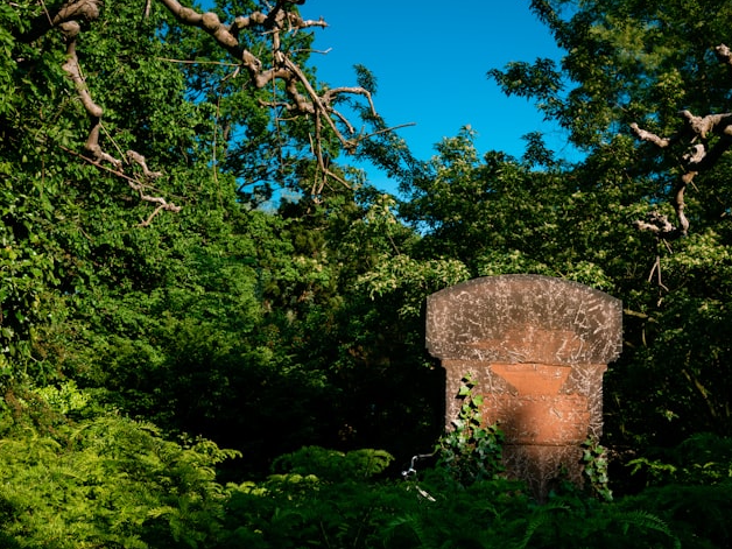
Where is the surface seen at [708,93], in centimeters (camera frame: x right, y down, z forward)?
(715, -375, 1441)

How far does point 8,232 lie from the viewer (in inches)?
196

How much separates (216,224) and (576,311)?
28.1 ft

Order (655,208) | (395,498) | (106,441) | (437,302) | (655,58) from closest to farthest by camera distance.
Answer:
(395,498) → (106,441) → (437,302) → (655,208) → (655,58)

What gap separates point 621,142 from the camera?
1111 centimetres

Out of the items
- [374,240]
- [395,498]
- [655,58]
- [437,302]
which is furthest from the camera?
[655,58]

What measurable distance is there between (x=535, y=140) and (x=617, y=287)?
4624 millimetres

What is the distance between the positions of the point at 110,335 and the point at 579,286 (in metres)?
7.97

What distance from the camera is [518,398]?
5.53 m

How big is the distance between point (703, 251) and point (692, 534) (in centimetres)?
655

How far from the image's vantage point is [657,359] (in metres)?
8.48

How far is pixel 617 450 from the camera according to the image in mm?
9405

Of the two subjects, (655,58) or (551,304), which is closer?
(551,304)

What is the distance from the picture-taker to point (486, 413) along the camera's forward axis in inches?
217

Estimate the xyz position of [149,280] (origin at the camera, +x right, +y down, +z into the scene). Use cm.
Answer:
(-392, 12, 1252)

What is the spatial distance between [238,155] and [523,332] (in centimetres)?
1290

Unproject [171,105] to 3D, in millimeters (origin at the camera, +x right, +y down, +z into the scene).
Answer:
(-3663, -3172, 13267)

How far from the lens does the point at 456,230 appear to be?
463 inches

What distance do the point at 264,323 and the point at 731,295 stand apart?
7969 mm

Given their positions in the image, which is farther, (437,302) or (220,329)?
(220,329)

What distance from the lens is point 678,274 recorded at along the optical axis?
351 inches

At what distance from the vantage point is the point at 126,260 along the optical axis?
12297mm
